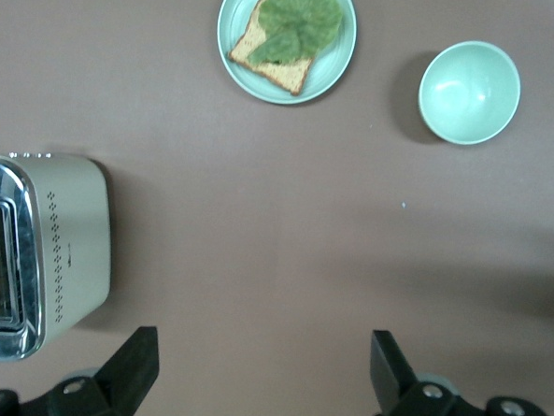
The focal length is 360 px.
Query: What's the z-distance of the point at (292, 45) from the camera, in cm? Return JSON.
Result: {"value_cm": 50.6}
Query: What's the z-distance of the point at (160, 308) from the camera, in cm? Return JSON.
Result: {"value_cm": 61.6}
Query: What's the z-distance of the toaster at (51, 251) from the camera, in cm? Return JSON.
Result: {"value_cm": 45.1}
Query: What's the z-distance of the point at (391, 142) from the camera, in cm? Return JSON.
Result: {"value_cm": 55.5}
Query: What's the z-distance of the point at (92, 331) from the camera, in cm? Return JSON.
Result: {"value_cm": 63.0}
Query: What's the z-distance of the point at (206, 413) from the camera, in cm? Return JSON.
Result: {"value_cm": 63.7}
